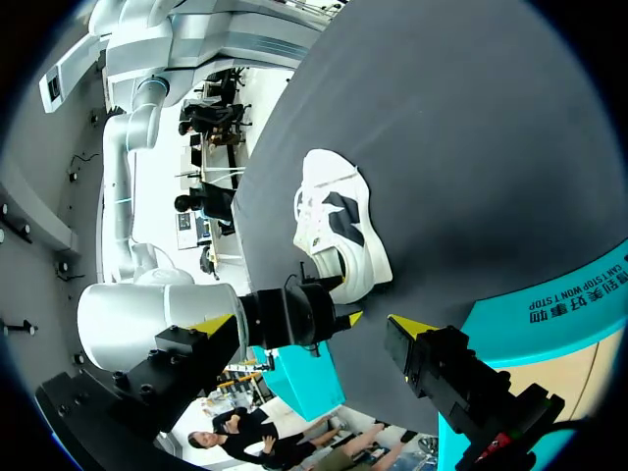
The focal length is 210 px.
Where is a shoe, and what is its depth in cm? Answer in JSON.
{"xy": [337, 235], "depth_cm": 30.5}
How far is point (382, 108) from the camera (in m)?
0.279
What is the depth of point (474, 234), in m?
0.203
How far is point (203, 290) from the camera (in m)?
0.195
